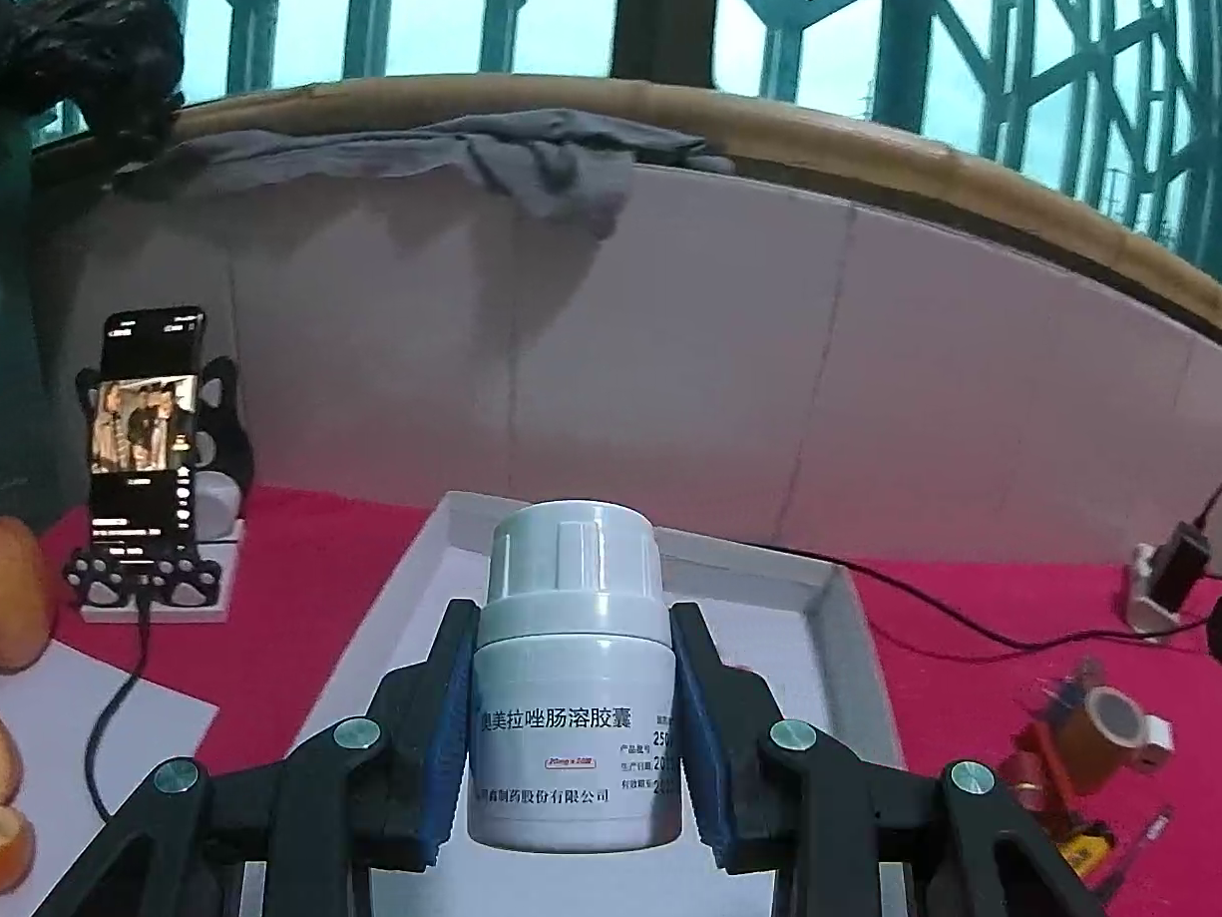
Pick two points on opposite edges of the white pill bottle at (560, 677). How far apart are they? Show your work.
True span ≈ 3.2 cm
Edge pixels: (474, 677), (674, 677)
Span in pixels = 674 - 474 = 200 px
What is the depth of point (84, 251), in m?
0.335
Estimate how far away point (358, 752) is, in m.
0.070
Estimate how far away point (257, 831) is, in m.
0.061
